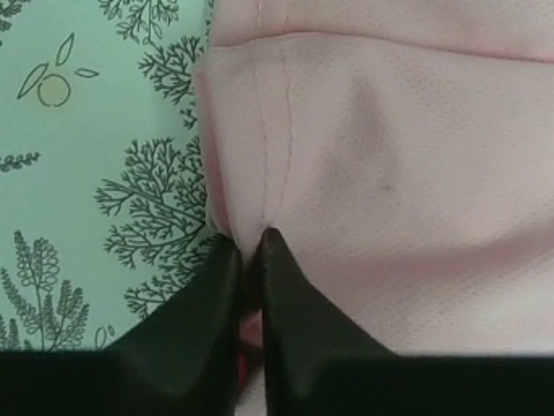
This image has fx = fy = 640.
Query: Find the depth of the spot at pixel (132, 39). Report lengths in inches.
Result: Its depth is about 5.5 in.
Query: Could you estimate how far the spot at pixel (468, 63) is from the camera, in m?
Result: Depth: 0.143 m.
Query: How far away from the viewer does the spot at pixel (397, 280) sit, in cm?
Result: It's about 15.5 cm away.
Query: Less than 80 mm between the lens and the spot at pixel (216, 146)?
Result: No.
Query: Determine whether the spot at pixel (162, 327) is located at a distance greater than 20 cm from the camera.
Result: No.
